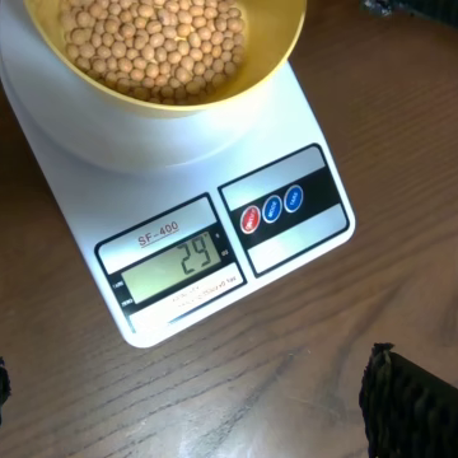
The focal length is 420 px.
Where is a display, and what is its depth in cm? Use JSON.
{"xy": [190, 256], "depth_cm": 22.5}
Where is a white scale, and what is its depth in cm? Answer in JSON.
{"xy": [201, 196], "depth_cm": 22.5}
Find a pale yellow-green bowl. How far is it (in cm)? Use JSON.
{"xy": [263, 19], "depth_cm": 20.2}
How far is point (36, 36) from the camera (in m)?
0.197
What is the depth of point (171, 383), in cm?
23.6
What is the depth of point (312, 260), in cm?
24.2
